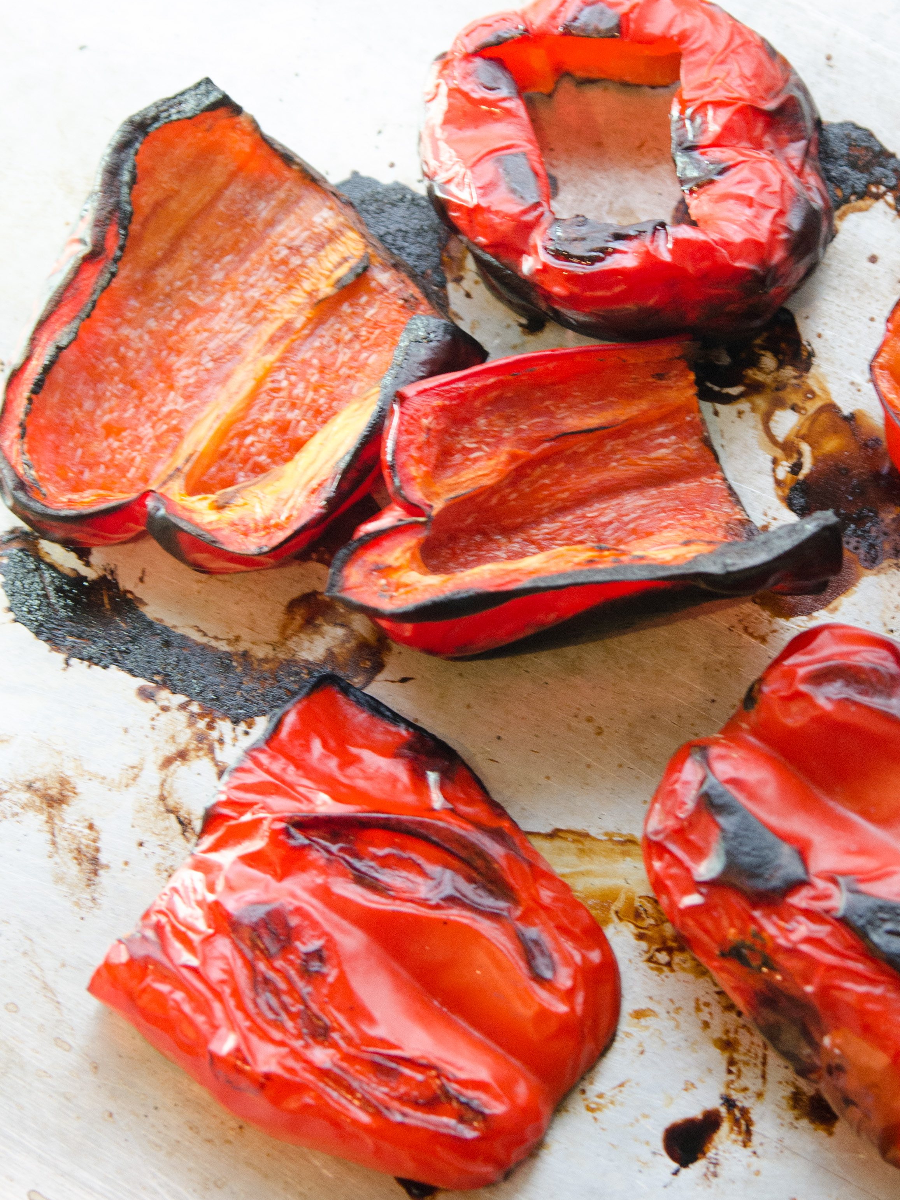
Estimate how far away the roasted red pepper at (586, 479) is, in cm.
73.1
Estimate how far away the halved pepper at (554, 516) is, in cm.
73.1
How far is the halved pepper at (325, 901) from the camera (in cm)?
69.7
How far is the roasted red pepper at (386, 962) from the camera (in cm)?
69.7
